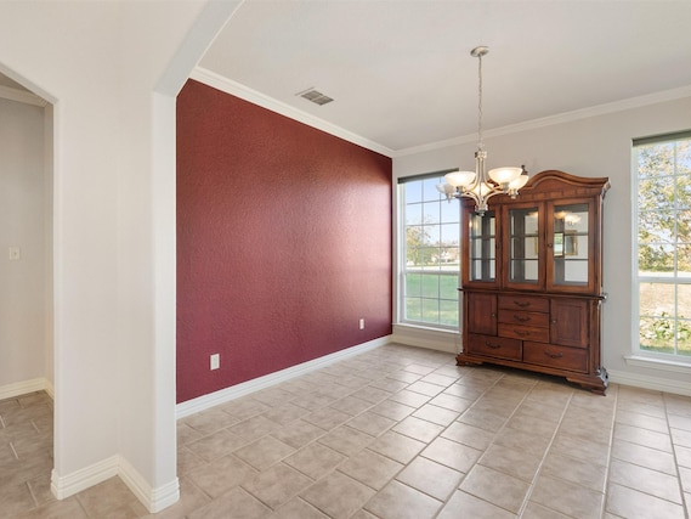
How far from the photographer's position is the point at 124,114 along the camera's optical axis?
6.56ft

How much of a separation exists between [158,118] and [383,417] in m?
2.54

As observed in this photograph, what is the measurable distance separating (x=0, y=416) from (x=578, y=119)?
5.86 m

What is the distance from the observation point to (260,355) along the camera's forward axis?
3.45 meters

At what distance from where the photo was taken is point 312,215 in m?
3.97

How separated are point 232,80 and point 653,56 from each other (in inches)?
130

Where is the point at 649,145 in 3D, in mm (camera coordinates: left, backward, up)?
(-2933, -3668, 1107)

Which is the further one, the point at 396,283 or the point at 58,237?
the point at 396,283

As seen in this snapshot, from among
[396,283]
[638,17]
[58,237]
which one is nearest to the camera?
[58,237]

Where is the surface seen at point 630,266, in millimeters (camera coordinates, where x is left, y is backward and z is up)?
(-2763, -3668, -70)

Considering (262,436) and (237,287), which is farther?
(237,287)

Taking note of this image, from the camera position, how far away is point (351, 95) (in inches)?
134

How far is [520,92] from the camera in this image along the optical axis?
3410mm

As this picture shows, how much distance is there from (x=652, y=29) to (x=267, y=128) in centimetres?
297

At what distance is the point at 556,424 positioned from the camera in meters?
2.80

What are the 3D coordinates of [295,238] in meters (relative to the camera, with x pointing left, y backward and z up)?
(0.52, -3.77, 0.22)

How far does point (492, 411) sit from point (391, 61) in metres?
2.88

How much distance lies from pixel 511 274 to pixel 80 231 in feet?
12.5

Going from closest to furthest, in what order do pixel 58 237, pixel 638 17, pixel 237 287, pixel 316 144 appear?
pixel 58 237 → pixel 638 17 → pixel 237 287 → pixel 316 144

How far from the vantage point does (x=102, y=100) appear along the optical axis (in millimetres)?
1989

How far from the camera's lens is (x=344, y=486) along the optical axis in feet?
6.61

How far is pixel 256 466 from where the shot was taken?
85.6 inches

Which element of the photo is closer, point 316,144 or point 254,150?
point 254,150
